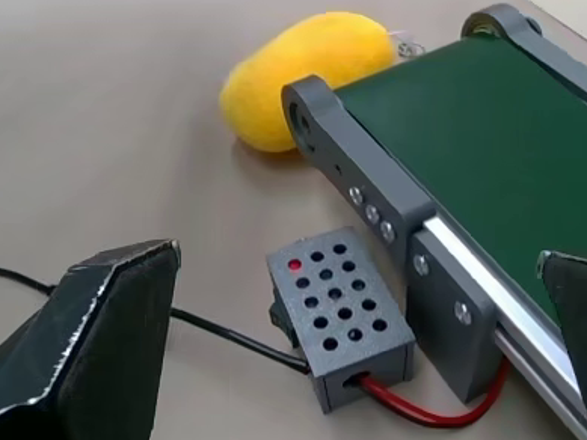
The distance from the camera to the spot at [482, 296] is 17.6 centimeters.
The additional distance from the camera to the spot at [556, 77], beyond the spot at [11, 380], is 18.0 centimeters.
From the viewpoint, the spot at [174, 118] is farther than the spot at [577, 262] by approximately 25.4 centimeters.
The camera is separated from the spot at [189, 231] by 28.5 centimeters.
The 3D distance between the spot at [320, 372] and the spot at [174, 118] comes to 19.4 centimeters.
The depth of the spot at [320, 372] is 20.0 centimeters.
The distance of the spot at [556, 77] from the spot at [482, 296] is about 11.5 centimeters.
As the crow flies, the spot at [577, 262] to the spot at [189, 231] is 21.7 centimeters.
